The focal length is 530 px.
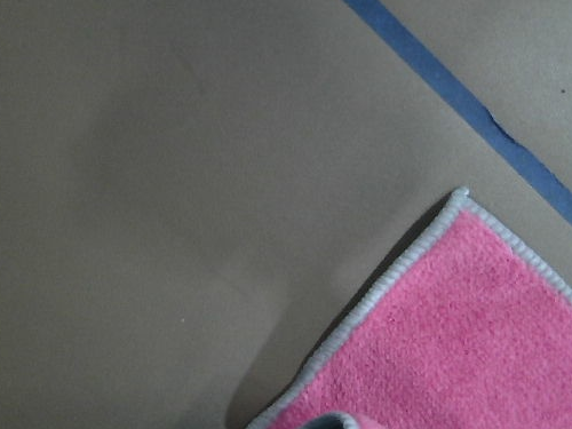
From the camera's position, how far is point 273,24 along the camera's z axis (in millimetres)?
200

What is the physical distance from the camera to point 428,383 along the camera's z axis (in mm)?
211

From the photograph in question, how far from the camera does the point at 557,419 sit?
8.57 inches

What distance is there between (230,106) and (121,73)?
0.041 meters

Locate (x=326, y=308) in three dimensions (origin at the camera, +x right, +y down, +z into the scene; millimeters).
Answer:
(16, 37, 209)

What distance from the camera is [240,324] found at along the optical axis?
0.675ft

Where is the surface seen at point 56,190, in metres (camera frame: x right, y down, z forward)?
(-0.083, -0.009, 0.196)

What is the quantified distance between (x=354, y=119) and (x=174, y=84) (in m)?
0.069

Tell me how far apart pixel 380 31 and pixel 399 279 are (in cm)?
9.7

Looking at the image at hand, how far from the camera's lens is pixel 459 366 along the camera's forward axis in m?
0.212

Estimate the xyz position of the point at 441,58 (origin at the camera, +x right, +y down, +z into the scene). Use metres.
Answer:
(0.062, -0.062, 0.207)

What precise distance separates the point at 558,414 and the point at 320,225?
0.418ft

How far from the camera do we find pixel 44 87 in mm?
193

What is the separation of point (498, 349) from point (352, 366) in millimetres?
60

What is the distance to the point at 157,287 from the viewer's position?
0.662ft

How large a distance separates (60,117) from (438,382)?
175 mm

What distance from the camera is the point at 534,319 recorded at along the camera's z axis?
0.704ft

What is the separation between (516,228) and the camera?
0.705 feet
